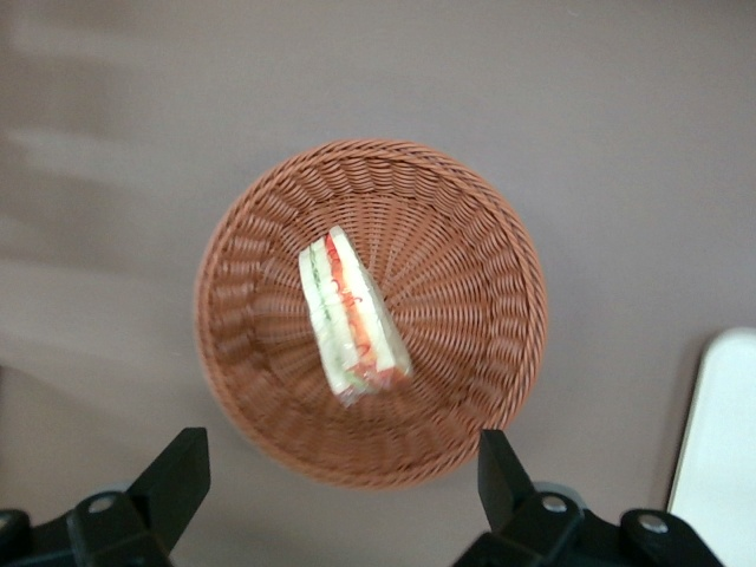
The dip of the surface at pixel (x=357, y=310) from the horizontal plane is 37 deg.
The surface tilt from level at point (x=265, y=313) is 1 deg.
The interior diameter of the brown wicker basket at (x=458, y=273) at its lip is 0.273m.
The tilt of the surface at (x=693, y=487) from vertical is 90 deg.
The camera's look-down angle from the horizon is 87 deg.
